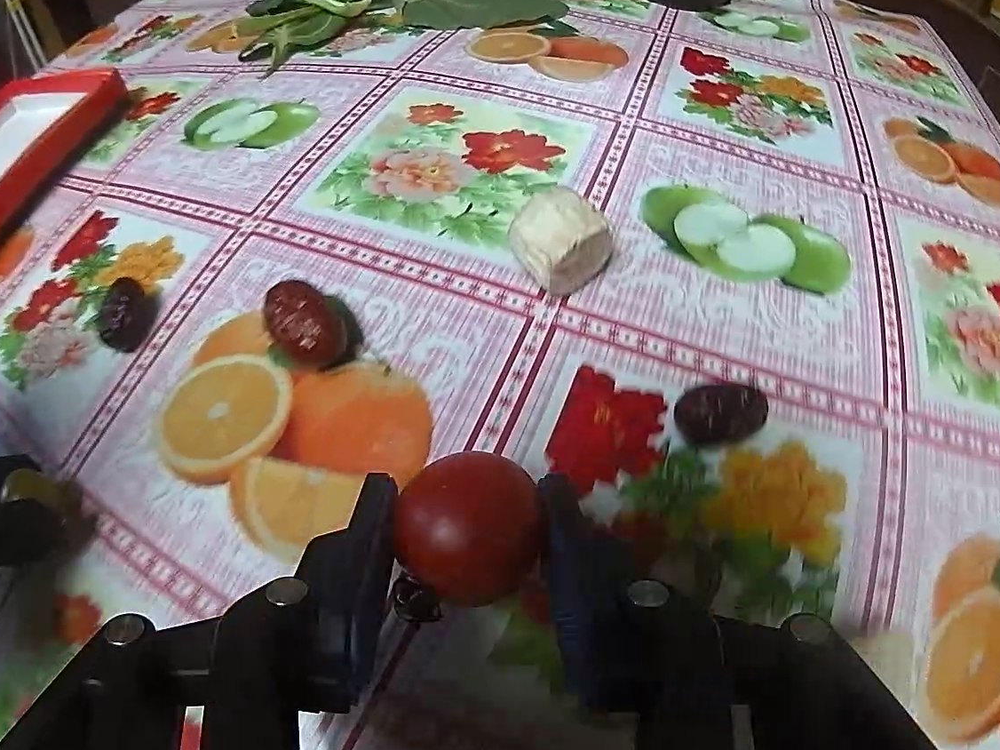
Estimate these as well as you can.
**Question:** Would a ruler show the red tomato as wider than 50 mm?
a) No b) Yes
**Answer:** a

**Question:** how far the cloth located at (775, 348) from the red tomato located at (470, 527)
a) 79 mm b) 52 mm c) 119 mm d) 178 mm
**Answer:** c

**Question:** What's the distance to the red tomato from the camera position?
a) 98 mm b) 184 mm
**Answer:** a

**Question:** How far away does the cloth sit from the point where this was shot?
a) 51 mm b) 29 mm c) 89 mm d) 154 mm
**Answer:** d

